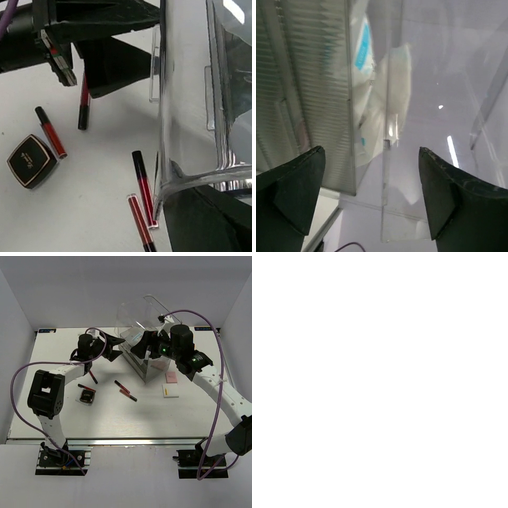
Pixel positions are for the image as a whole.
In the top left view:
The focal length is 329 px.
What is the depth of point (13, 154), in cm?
52.0
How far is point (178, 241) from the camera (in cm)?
12.1
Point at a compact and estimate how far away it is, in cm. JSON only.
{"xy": [33, 161], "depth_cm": 49.8}
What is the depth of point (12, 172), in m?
0.552
